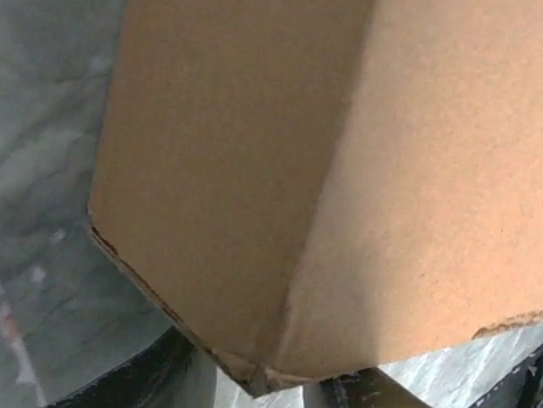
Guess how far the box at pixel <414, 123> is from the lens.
about 8.2 centimetres
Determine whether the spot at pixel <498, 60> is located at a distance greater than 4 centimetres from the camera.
yes
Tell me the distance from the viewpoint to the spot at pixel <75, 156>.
about 11.5 centimetres
